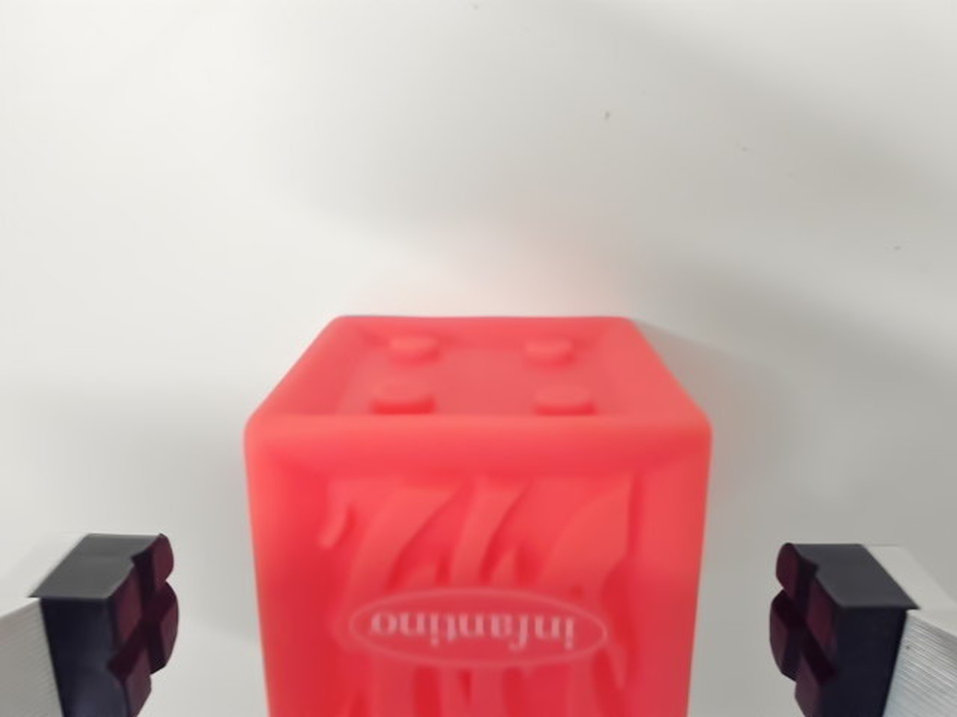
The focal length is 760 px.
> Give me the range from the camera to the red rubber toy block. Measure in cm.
About 8.9 cm
